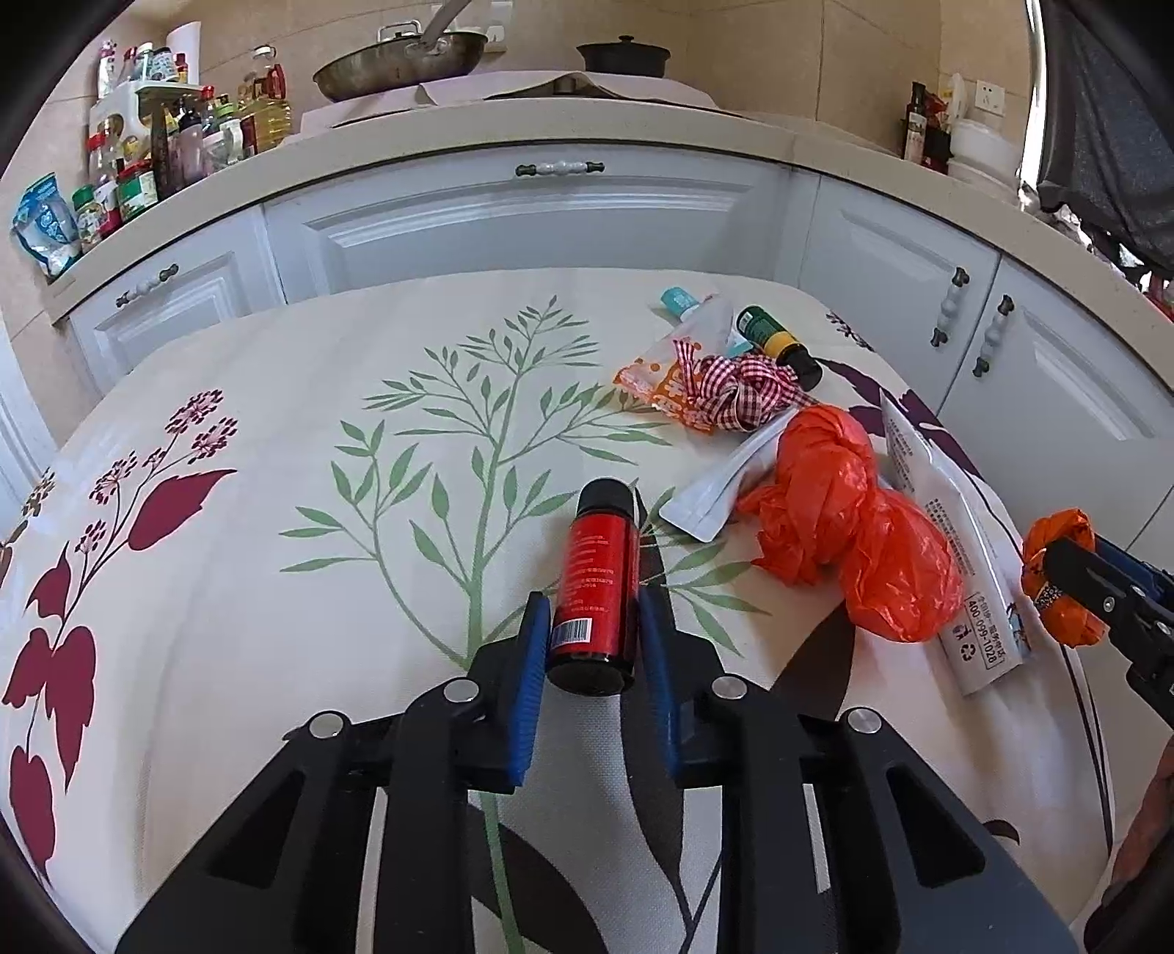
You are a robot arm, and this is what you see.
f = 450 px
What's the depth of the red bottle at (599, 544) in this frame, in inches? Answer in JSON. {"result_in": 5.1}
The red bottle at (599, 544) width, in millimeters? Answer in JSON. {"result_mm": 22}
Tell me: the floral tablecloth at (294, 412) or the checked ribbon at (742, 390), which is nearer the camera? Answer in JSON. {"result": "checked ribbon"}
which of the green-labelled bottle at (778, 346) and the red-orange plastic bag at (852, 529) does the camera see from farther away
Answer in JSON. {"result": "green-labelled bottle"}
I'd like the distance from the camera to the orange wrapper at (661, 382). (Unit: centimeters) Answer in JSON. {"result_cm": 20.5}
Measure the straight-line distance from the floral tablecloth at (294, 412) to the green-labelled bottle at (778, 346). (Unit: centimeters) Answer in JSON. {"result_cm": 28.2}
